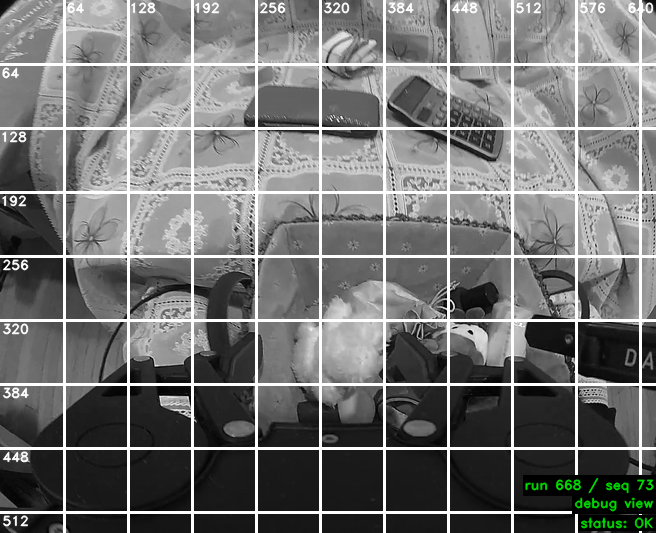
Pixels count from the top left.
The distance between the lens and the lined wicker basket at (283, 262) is 10 in.
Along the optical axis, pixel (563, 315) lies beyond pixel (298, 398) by 2 in.
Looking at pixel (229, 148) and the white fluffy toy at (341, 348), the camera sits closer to the white fluffy toy at (341, 348).
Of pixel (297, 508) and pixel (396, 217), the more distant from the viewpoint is pixel (396, 217).
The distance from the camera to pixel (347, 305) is 8 in.
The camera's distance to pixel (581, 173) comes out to 12 in.
